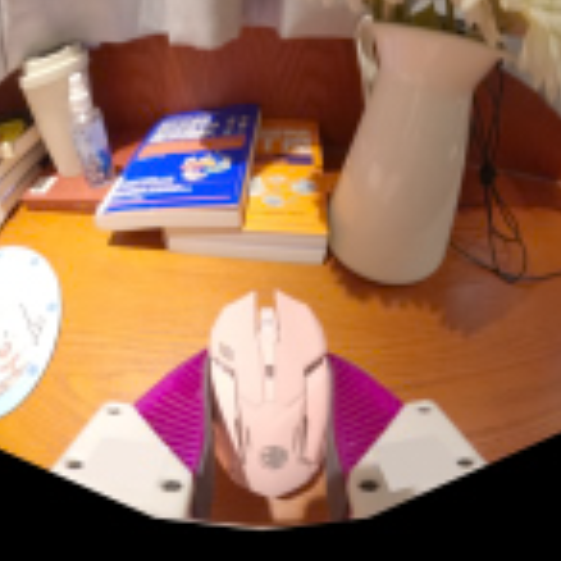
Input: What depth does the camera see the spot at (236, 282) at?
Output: Approximately 29.8 centimetres.
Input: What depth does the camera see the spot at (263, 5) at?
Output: Approximately 26.4 centimetres.
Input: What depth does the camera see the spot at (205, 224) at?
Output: Approximately 28.2 centimetres.
